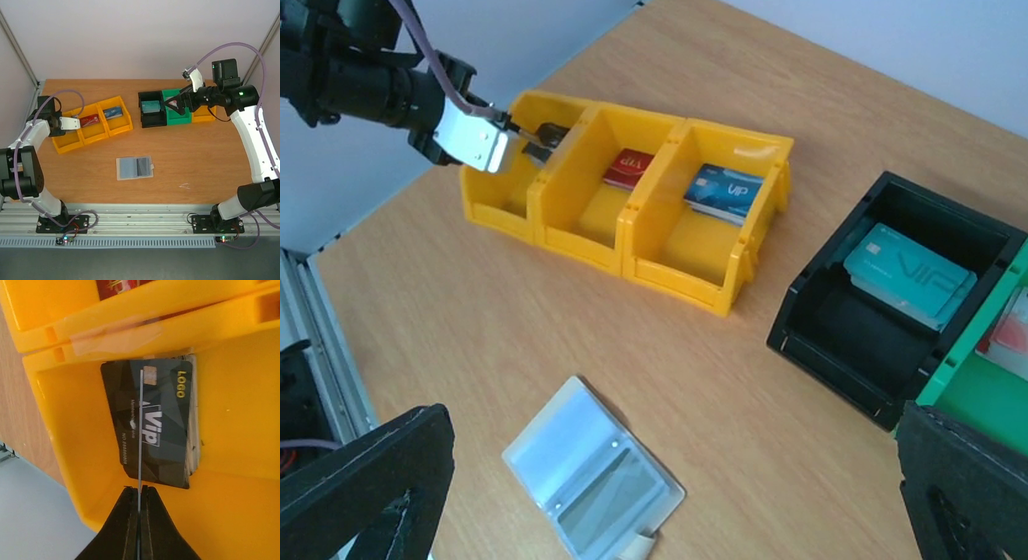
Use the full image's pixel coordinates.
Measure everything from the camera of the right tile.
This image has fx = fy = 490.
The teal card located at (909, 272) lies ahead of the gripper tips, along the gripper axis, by 12.0 inches.
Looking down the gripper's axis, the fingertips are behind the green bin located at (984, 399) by 9.1 inches.
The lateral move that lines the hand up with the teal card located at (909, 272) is 8.0 inches right.
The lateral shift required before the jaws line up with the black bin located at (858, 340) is 6.6 inches right.
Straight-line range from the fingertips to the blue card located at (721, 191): 17.7 inches.
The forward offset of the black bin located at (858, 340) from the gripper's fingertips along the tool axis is 11.6 inches.
